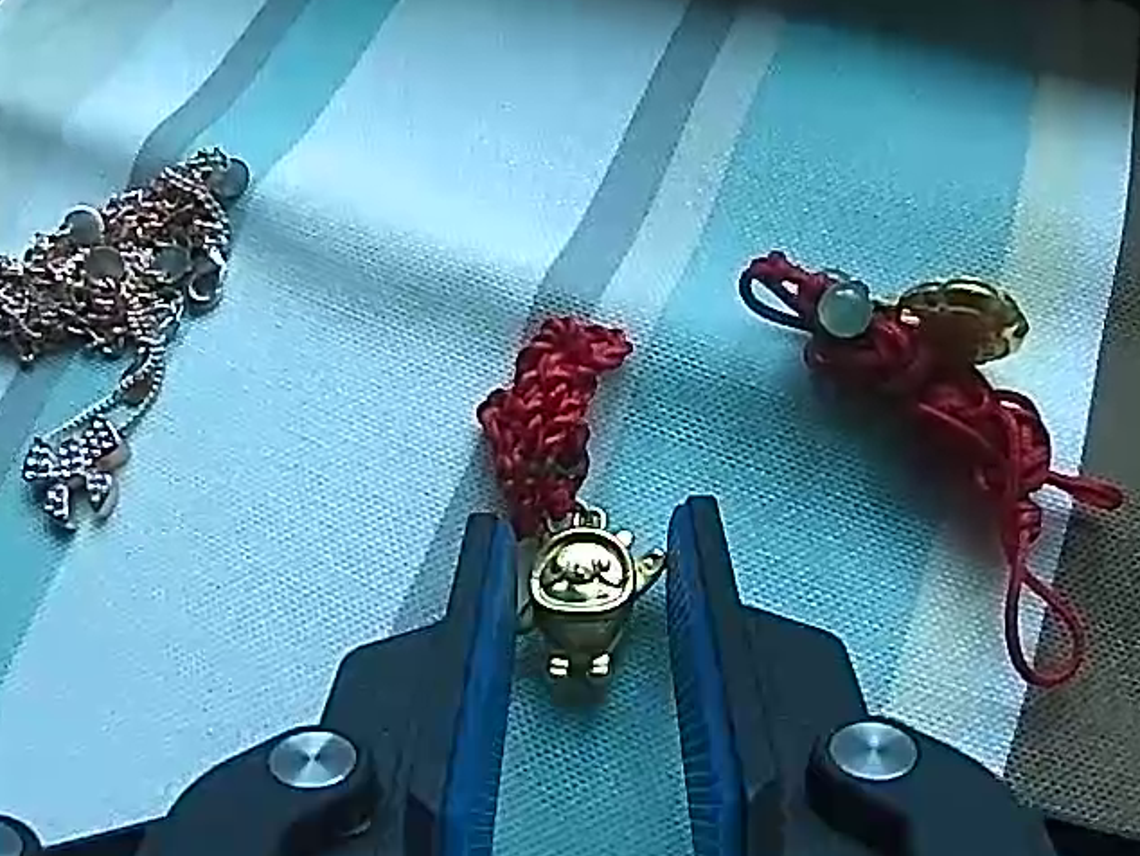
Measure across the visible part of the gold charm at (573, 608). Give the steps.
True span ≈ 1.7 cm
Edge pixels: (546, 660), (615, 531)
Apparent span = √((615 − 546)² + (660 − 531)²) = 146 px
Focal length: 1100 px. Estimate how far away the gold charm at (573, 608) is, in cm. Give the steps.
Distance from the camera = focal length × true span / apparent span = 1100 × 1.7 / 146 = 12.8 cm
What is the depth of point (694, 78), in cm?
16.6
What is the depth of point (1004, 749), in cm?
11.0
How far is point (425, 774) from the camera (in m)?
0.08
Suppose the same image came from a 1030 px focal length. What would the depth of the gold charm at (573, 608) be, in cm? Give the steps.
Distance from the camera = focal length × true span / apparent span = 1030 × 1.7 / 146 = 12.0 cm
